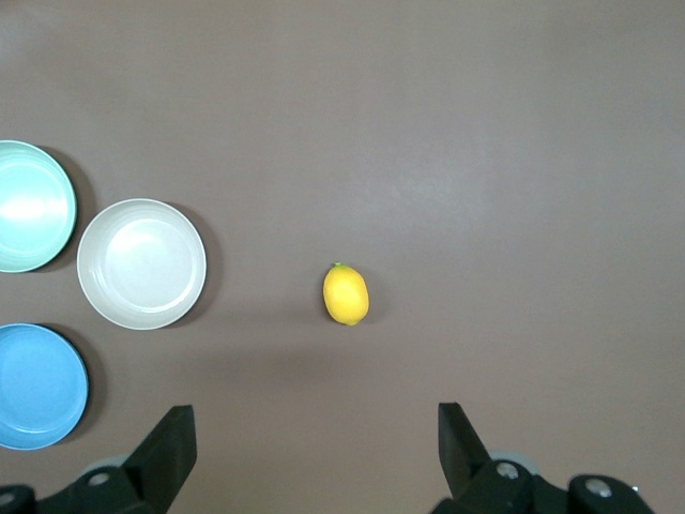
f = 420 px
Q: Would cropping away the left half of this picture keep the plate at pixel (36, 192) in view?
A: no
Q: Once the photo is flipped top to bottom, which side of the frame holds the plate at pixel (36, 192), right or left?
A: left
